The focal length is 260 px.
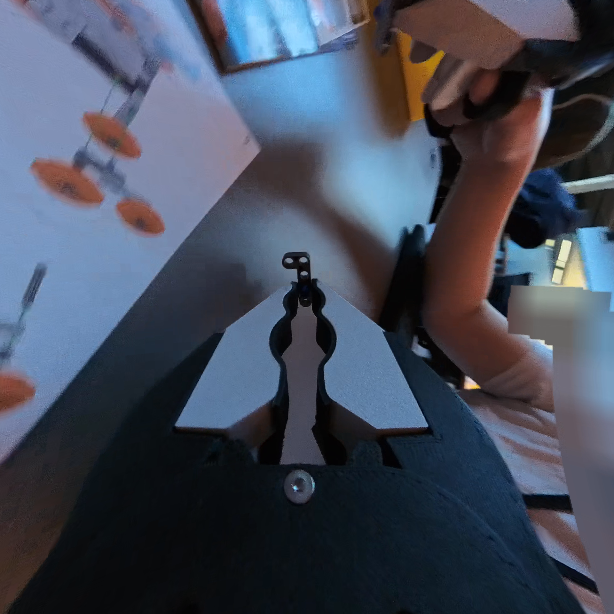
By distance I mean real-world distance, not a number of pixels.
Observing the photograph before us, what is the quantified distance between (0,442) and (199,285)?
0.077m

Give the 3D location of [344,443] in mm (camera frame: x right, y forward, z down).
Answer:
(11, 74, 39)

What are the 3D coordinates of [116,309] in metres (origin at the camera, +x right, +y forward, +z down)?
(-0.068, 0.091, 0.001)

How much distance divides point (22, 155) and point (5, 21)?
3.5cm

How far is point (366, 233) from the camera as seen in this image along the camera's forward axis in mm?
273

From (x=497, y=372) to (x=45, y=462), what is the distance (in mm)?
462

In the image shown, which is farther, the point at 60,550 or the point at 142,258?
the point at 142,258

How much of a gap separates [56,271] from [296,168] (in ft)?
0.475

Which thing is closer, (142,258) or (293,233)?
(142,258)

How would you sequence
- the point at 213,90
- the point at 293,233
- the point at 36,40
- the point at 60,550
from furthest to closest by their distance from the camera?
the point at 293,233 → the point at 213,90 → the point at 36,40 → the point at 60,550

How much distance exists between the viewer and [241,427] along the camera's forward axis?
0.065 m

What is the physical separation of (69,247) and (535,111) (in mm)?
279

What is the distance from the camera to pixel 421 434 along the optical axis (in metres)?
0.063

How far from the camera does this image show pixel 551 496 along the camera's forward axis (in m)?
0.272

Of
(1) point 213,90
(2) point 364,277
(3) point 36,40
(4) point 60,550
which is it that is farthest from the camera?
(2) point 364,277

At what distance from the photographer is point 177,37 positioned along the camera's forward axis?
107mm

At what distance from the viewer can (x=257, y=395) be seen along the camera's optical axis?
0.238 ft

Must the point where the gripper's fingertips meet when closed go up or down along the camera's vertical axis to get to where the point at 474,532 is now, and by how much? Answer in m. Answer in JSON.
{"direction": "down", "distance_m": 0.053}

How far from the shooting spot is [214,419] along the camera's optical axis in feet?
0.218

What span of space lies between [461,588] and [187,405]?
66mm

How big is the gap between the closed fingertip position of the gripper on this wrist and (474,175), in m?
0.214

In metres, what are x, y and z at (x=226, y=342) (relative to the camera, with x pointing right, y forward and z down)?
(-0.029, 0.092, 0.012)

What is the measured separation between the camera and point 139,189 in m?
0.098

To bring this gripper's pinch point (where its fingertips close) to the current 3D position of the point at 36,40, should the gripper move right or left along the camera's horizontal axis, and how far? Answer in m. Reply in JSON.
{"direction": "left", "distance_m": 0.078}

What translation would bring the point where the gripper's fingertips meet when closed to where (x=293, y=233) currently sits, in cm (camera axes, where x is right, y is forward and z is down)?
(-0.9, 2.2, -3.6)

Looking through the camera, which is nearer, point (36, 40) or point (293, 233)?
point (36, 40)

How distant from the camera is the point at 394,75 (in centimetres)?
32.1
